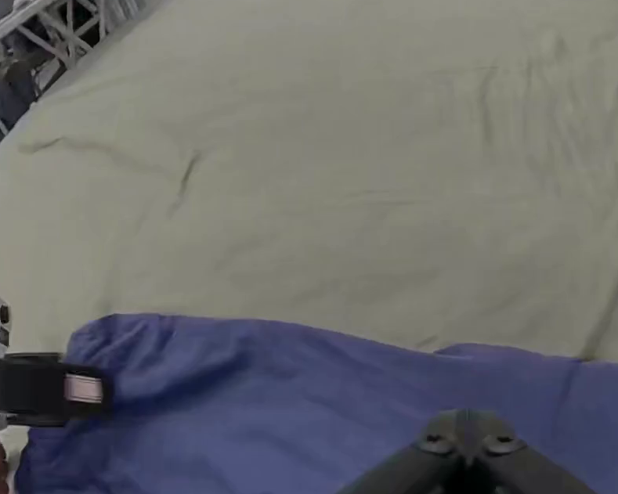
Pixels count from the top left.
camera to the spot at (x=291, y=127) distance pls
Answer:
Looking through the camera, the spot at (x=291, y=127) is about 0.529 meters away.
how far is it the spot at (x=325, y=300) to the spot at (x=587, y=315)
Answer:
The real-world distance between the spot at (x=325, y=300) and the spot at (x=587, y=315) is approximately 0.194 meters.
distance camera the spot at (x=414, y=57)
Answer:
From the viewpoint of this photo, the spot at (x=414, y=57) is 0.549 meters away.
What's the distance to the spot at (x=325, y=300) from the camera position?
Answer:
In this image, the depth of the spot at (x=325, y=300) is roughly 0.347 meters.
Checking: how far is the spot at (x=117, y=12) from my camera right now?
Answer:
From where the picture was taken, the spot at (x=117, y=12) is about 1.478 meters away.
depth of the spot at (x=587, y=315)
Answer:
The spot at (x=587, y=315) is at a depth of 0.252 meters.
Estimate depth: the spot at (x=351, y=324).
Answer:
The spot at (x=351, y=324) has a depth from the camera of 0.323 meters.
